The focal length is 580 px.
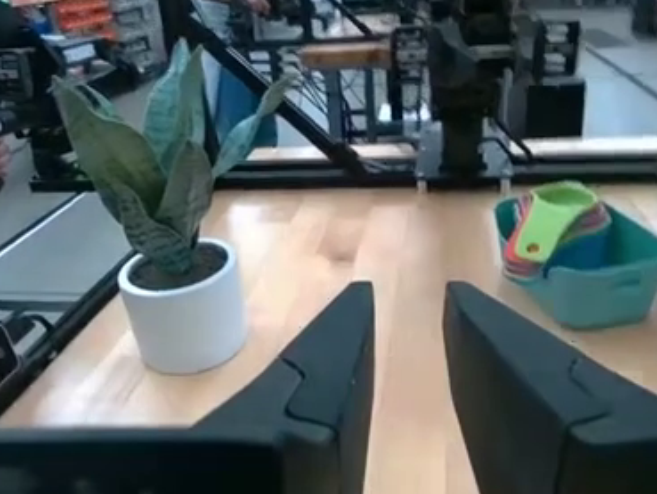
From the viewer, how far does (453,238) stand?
0.63m

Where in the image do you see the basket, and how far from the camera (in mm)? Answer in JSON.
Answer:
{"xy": [606, 288], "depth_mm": 441}

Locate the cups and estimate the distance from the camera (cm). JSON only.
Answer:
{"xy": [554, 230], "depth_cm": 45.7}

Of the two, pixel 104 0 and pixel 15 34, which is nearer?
pixel 15 34

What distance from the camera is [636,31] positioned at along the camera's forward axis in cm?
496.7

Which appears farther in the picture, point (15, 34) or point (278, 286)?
point (15, 34)

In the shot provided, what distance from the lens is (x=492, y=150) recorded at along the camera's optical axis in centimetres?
78.8

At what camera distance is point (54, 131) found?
2.776ft

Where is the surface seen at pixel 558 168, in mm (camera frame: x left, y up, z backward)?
(-308, 105, -759)

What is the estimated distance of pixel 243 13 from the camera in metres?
2.06

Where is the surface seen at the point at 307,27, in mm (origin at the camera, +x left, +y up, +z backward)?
(75, 787, -2057)

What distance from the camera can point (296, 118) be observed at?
0.77 m

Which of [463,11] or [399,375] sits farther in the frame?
[463,11]

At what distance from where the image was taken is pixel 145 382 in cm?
46.2

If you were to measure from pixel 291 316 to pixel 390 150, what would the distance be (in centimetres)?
41.6

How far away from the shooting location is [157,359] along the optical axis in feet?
1.52

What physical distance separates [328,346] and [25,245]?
3014 millimetres

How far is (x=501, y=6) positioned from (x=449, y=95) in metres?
0.15

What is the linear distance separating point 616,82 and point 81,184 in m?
4.31
